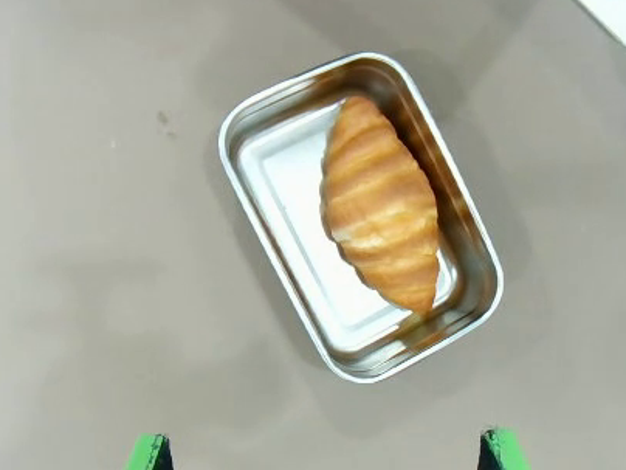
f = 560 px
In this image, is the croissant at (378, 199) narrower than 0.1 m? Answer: yes
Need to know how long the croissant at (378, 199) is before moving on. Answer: about 0.117 m
